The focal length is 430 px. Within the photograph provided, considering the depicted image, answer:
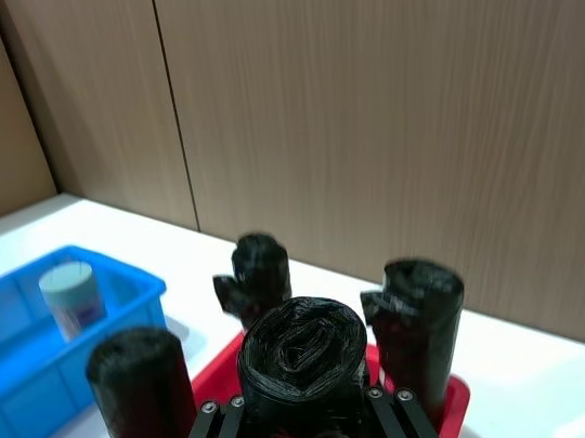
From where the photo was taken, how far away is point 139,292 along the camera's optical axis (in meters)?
0.445

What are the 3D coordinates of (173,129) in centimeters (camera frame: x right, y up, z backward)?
(-16.8, 12.7, -60.8)

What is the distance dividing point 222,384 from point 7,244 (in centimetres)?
54.4

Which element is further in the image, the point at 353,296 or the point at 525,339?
the point at 353,296

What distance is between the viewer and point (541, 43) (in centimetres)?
33.1

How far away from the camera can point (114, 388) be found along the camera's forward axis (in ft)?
0.640

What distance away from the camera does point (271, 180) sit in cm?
54.6

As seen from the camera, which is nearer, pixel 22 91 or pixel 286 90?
pixel 286 90

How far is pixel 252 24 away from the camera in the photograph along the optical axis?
46.8 cm

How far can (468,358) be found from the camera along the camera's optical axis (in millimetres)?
408

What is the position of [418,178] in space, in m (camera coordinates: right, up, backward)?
(0.128, 0.041, -0.435)

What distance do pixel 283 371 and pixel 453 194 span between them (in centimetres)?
34.7

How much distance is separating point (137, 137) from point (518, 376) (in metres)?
0.592

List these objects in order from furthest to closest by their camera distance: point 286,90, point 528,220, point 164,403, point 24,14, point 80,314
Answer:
point 24,14
point 286,90
point 80,314
point 528,220
point 164,403

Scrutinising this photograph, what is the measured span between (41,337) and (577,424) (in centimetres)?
52.2

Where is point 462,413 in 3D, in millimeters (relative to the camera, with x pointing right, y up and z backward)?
(109, -125, -268)

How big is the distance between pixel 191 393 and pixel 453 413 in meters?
0.165

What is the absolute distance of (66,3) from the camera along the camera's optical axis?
0.621 metres

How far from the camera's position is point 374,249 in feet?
1.648

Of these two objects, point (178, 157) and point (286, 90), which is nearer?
point (286, 90)

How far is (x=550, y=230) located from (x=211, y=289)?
1.243 feet

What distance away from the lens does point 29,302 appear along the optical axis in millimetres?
471

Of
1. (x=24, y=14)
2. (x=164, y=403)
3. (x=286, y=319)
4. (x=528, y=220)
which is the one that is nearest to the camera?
(x=286, y=319)
